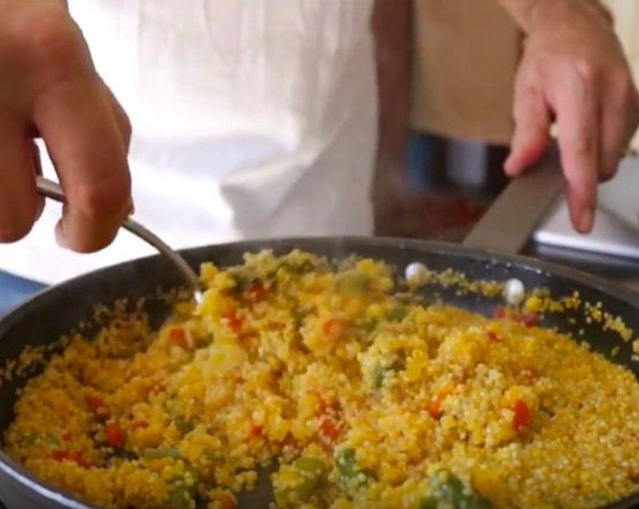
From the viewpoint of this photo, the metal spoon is 792 mm away.
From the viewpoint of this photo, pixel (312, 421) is 752 mm away.
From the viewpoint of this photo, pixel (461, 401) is 745 mm away.
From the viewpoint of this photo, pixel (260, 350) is 800 mm away.
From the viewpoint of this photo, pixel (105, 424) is 761 mm away.
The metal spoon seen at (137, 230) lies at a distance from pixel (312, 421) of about 119 mm.
